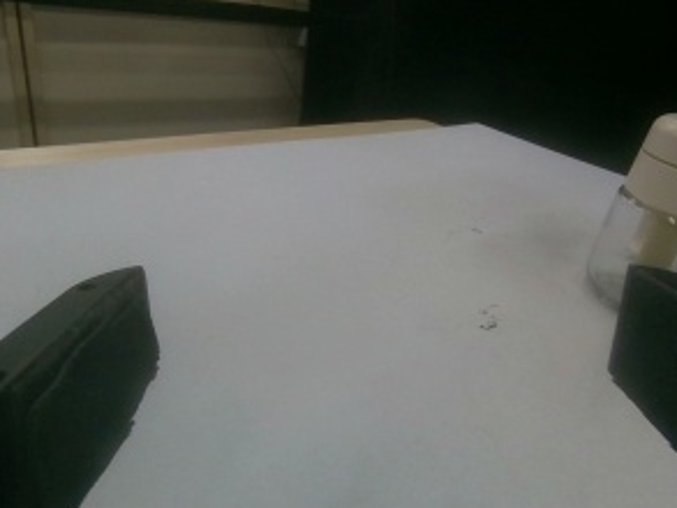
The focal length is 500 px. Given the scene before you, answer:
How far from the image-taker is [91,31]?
1.303 m

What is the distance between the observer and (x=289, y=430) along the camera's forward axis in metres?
0.191

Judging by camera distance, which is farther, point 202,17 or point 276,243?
point 202,17

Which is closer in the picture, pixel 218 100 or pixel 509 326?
pixel 509 326

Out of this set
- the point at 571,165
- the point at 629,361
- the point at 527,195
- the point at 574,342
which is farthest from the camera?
the point at 571,165

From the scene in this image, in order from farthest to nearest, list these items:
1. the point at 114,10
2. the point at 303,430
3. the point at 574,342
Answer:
the point at 114,10
the point at 574,342
the point at 303,430

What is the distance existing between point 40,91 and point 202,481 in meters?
1.442

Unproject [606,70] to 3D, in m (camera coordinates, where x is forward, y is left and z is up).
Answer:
(0.773, -0.413, 0.284)

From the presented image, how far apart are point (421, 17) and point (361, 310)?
41.10 inches

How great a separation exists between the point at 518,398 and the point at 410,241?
14.9 cm

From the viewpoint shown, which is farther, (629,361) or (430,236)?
(430,236)

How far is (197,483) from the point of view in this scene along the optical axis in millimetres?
164

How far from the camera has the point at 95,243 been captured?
0.286m

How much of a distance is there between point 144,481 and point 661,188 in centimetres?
28.9

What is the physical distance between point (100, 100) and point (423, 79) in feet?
3.007

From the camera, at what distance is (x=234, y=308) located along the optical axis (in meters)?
0.253

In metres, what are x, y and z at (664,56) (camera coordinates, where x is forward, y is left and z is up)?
(0.709, -0.460, 0.280)

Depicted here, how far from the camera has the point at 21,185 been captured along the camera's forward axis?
0.335 meters

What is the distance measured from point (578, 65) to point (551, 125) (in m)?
0.102

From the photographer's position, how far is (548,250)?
0.380m

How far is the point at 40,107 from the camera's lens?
1.311 metres

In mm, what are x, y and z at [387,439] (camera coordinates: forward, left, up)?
(194, -19, -72)

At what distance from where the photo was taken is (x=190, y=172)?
1.318ft
